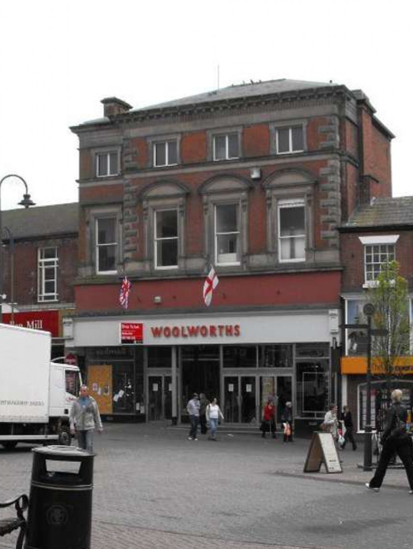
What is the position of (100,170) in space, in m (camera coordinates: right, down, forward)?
(-4.90, -4.83, 45.47)

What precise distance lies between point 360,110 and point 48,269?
1756 centimetres

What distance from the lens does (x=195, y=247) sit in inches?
1670

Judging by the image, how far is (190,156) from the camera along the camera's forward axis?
42.9 meters

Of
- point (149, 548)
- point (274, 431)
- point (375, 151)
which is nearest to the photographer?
point (149, 548)

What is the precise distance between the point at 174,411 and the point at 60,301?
998 cm

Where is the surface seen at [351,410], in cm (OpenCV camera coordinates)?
(565, 531, 3840)

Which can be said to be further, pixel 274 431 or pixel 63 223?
pixel 63 223

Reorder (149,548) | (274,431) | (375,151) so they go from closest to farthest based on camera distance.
(149,548) → (274,431) → (375,151)

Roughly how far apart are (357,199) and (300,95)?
510 cm

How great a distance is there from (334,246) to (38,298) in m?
16.9

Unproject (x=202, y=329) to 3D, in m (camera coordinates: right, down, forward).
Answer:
(-0.16, 2.33, 41.63)

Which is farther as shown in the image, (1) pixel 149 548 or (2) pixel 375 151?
(2) pixel 375 151

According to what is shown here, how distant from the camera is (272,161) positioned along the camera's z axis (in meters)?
41.1

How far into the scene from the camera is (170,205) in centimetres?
4310

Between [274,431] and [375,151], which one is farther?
[375,151]

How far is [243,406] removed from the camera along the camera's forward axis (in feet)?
135

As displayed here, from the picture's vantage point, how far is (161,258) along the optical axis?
4333cm

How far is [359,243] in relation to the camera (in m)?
39.5

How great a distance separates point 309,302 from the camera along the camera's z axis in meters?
39.8

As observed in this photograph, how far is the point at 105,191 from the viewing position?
4497 cm

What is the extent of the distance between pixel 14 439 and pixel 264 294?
15.7m

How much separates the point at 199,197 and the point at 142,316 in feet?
19.0
